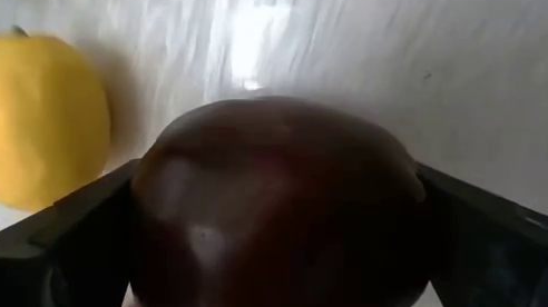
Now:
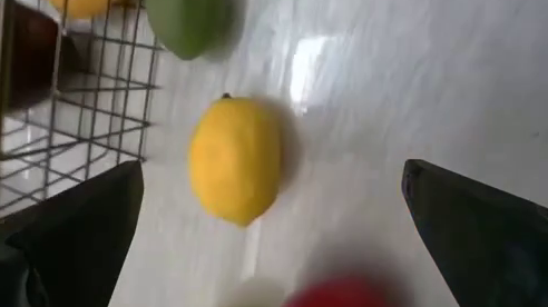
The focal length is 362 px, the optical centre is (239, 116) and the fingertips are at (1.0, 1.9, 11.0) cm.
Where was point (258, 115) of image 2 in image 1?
[59, 58]
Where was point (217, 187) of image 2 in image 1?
out of view
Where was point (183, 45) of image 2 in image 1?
out of view
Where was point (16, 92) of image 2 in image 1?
out of view
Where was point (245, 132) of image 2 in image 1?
[25, 82]
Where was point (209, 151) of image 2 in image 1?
out of view
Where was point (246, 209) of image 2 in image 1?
[39, 194]
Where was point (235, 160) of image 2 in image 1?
[8, 122]
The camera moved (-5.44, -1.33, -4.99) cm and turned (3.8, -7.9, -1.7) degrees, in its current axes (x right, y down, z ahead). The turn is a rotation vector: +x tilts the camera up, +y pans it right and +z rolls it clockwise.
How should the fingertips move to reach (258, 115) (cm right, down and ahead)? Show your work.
In image 1: (59, 58)
Lens distortion: small
Corrected for the turn = (59, 58) rotated by (-3.8, 7.9, 1.7) degrees = (120, 81)
Disparity in x = 120 − 258 = -138 px
Pixels from centre = 120 − 239 = -119 px
Depth = (focal length × move right − pixels from centre × move ahead) ÷ disparity = (362 × (-5.44) − (-119) × (-4.99)) ÷ (-138) = (-1969.28 − 593.81) ÷ (-138) = -2563.09 ÷ (-138) = 18.6 cm
Right of the camera = (x − centre x) × depth ÷ focal length = (258 − 239) × 18.6 ÷ 362 = 1.0 cm
Down from the camera = (y − centre y) × depth ÷ focal length = (115 − 116) × 18.6 ÷ 362 = -0.1 cm
From the fingertips = (right, down, depth) − fingertips = (1.0, -0.1, 18.6) − (1.0, 1.9, 11.0) = (0.0, -2.0, 7.6) cm
Between the fingers? no
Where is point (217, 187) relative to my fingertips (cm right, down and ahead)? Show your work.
In image 1: out of view, so can't triangulate
Estimated depth ≈ 17.6 cm
Right of the camera = (x − centre x) × depth ÷ focal length = (217 − 239) × 17.6 ÷ 362 = -1.1 cm
Down from the camera = (y − centre y) × depth ÷ focal length = (187 − 116) × 17.6 ÷ 362 = 3.5 cm
From the fingertips = (right, down, depth) − fingertips = (-1.1, 3.5, 17.6) − (1.0, 1.9, 11.0) = (-2.1, 1.6, 6.6) cm
Between the fingers? no
